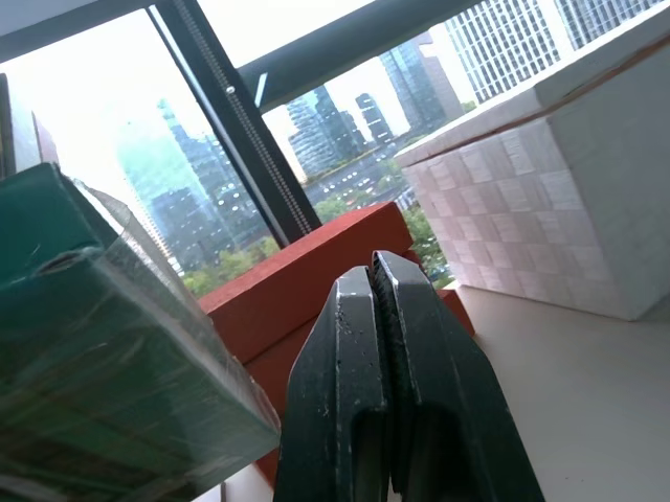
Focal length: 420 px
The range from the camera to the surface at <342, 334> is 2.7 in.
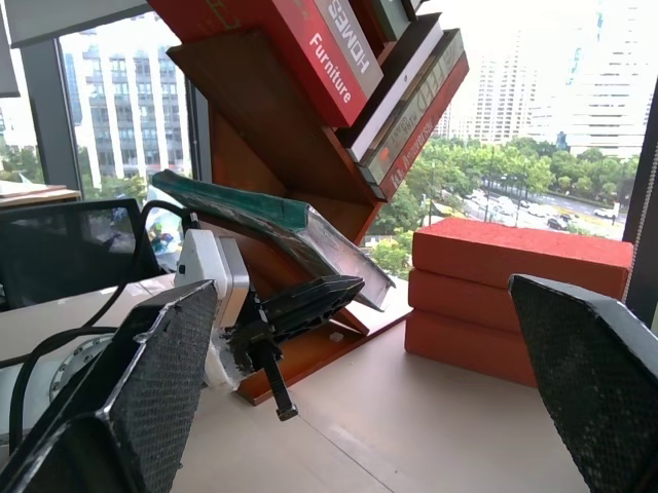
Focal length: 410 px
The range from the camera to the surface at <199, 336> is 3.6 in.
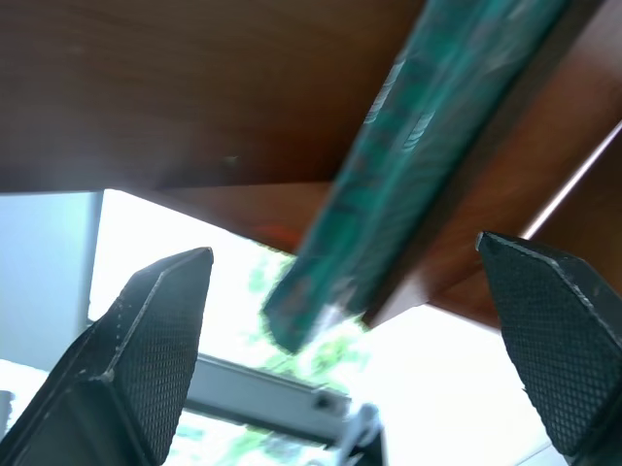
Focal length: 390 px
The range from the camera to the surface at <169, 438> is 3.1 in.
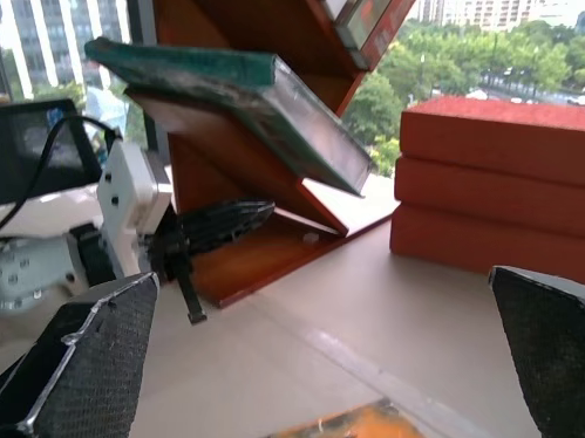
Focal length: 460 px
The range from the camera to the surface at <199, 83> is 14.0 in.
